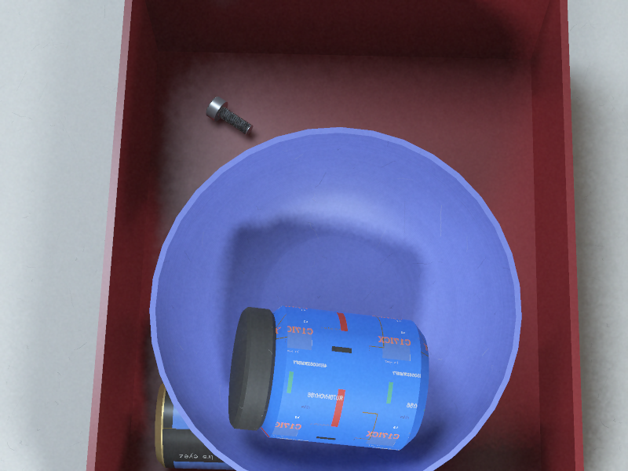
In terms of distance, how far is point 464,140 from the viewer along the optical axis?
90.0cm

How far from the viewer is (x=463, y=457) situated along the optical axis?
0.832m

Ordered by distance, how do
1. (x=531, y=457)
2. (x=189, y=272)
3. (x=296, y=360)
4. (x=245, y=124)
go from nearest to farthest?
(x=296, y=360) → (x=189, y=272) → (x=531, y=457) → (x=245, y=124)

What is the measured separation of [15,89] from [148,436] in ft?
0.839

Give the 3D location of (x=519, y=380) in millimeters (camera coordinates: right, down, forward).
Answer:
(127, 90, 848)

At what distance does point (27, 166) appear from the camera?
900 millimetres

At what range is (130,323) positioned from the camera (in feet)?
2.719

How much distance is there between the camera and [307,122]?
2.969 ft

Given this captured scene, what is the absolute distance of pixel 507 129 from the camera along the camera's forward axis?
2.960ft

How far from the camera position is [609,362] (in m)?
0.854

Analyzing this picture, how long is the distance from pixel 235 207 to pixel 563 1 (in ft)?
0.762

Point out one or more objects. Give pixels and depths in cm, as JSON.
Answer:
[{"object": "jar", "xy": [328, 377], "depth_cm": 68.8}]

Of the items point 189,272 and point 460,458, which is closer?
point 189,272

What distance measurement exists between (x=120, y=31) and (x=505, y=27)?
0.260 metres

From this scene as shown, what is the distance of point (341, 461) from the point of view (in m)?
0.743

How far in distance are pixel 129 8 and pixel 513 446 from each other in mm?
350

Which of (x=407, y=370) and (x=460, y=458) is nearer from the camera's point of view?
(x=407, y=370)

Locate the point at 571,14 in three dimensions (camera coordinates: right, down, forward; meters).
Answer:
(0.176, -0.151, 0.932)
